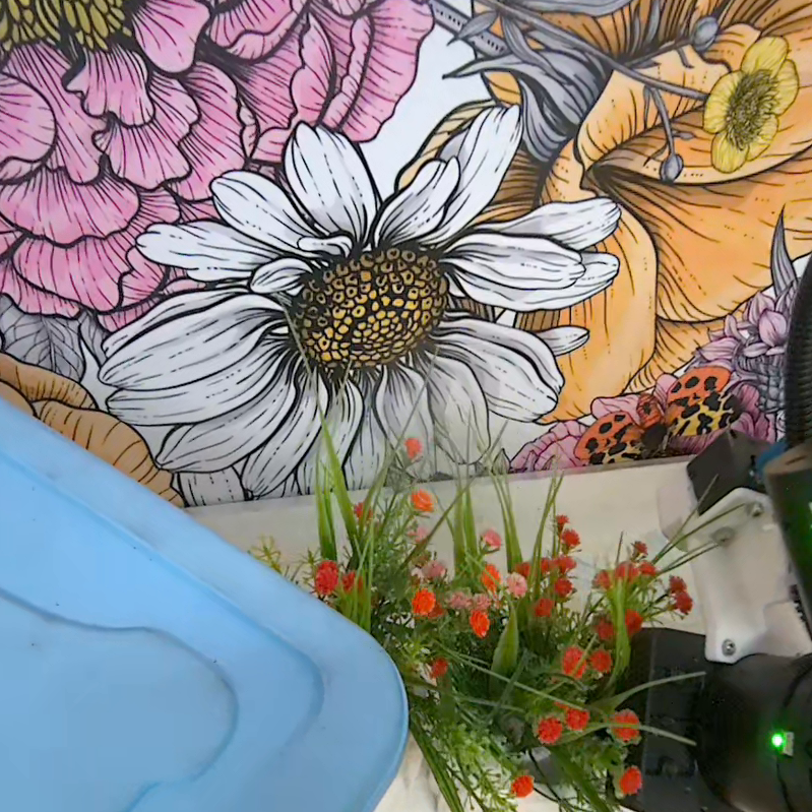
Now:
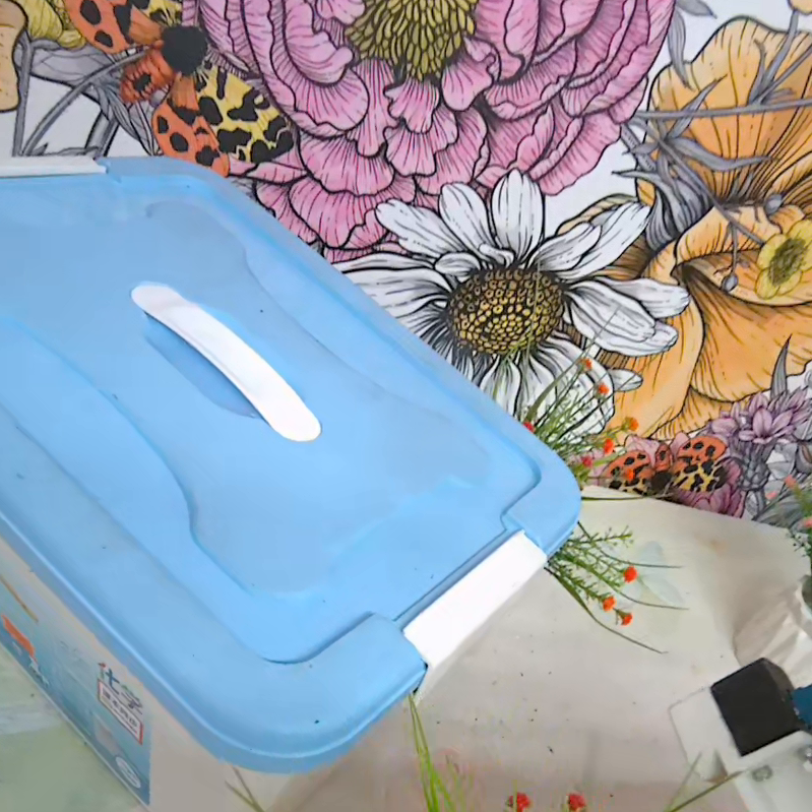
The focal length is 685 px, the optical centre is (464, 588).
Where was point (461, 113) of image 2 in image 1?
[188, 74]
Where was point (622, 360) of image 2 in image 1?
[552, 316]
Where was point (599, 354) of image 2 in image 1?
[517, 319]
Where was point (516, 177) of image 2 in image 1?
[307, 134]
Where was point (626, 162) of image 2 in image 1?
[458, 54]
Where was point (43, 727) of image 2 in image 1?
out of view
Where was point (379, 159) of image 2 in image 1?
[106, 179]
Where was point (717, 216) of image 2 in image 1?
[624, 83]
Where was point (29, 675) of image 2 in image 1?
out of view
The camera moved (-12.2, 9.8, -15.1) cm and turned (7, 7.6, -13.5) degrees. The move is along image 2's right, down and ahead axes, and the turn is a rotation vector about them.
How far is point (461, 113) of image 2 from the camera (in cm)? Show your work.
Match in image 1: (188, 74)
Lens distortion: small, but non-square pixels can throw off triangulation
Depth: about 49.2 cm
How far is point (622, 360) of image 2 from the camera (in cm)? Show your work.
Match in image 1: (552, 316)
Lens distortion: small, but non-square pixels can throw off triangulation
Depth: about 65.9 cm
